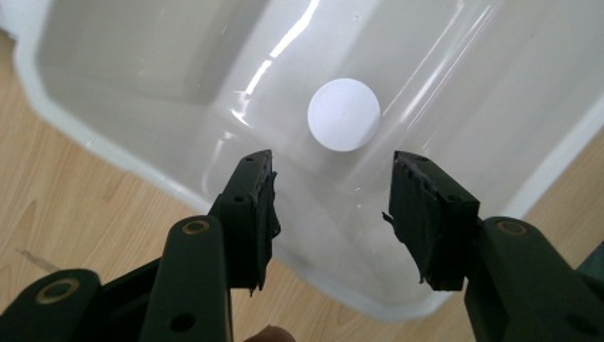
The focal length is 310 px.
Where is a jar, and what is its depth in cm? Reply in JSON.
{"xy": [344, 113], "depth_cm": 18.1}
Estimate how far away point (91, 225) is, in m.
0.262
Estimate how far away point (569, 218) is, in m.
0.232
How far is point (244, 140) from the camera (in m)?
0.221
